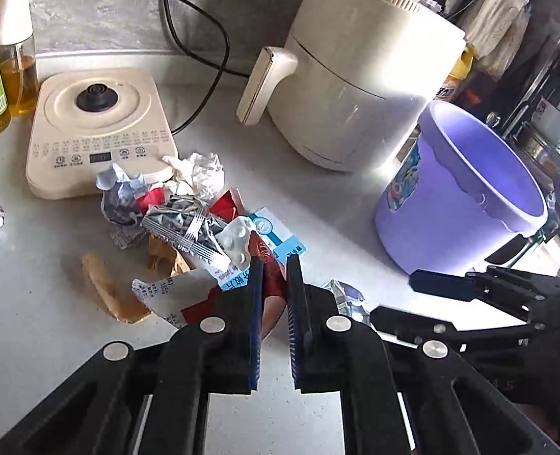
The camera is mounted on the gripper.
What's the distance from my viewpoint to point (34,259)?
A) 8.6 in
B) 6.0 in
Answer: A
Report the point-to-point distance between point (34,259) and point (330,39).
A) 15.1 in
B) 43.8 in
C) 25.7 in
Answer: A
How big is the depth gap between point (408,309) and point (357,308)?
A) 1.7 in
B) 6.2 in
C) 11.7 in
D) 3.3 in
Answer: D
How much more remote from the camera is point (4,224) than point (356,384)?
A) 3.9 in
B) 9.6 in
C) 6.1 in
D) 15.0 in
Answer: C
Depth estimate for point (330,39), please.
A) 6.3 in
B) 12.1 in
C) 3.3 in
Answer: B
Checking: how far is point (280,405) from point (357,308)?
A) 2.9 in
B) 5.8 in
C) 8.4 in
D) 4.1 in
Answer: D
